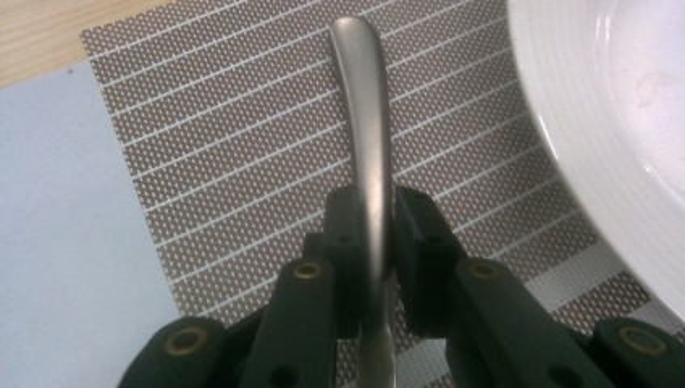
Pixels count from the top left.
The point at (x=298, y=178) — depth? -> roughly 11.8 cm
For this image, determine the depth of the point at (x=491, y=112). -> roughly 12.6 cm
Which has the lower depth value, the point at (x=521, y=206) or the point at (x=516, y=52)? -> the point at (x=516, y=52)
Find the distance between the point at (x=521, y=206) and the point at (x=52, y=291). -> roughly 15.3 cm
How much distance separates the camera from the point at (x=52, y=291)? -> roughly 10.7 cm
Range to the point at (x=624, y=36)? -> roughly 12.3 cm
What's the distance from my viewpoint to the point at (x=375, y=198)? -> roughly 9.6 cm
